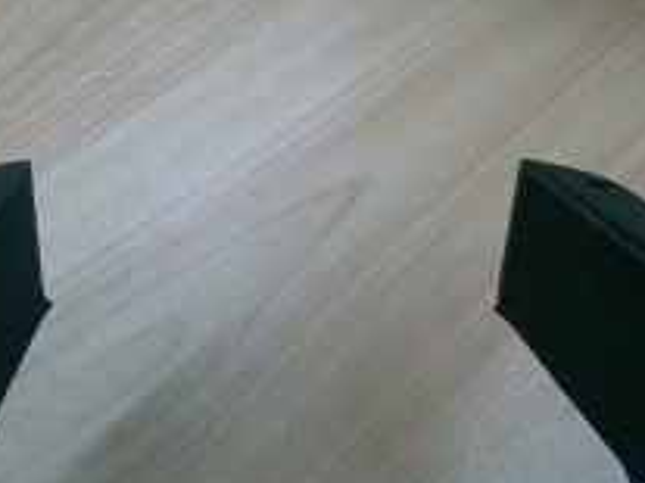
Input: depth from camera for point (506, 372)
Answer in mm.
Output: Its depth is about 130 mm.
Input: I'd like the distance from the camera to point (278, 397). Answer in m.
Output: Point (278, 397) sits about 0.123 m away.
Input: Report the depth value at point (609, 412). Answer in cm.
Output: Close to 8.9 cm.
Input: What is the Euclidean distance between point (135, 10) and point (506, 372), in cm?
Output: Approximately 12.3 cm.
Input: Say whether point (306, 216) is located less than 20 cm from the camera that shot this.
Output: Yes.
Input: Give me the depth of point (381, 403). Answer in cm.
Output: Approximately 12.5 cm.
